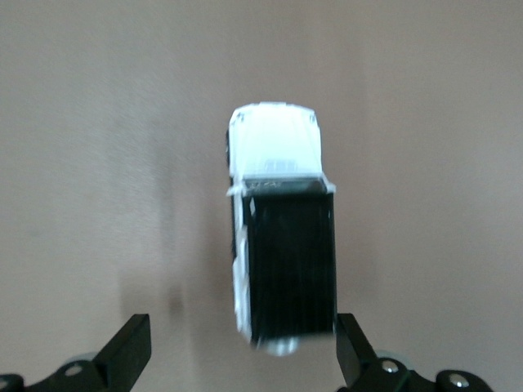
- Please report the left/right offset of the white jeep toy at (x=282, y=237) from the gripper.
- 18 millimeters to the right to line up with the white jeep toy at (x=282, y=237).
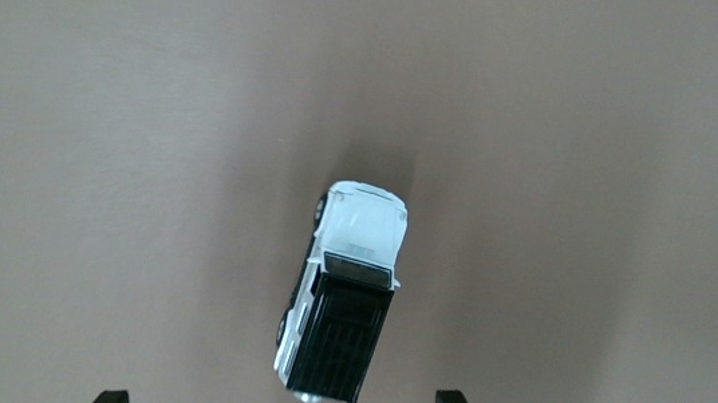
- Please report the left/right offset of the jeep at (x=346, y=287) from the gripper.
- 26 millimeters to the right to line up with the jeep at (x=346, y=287).
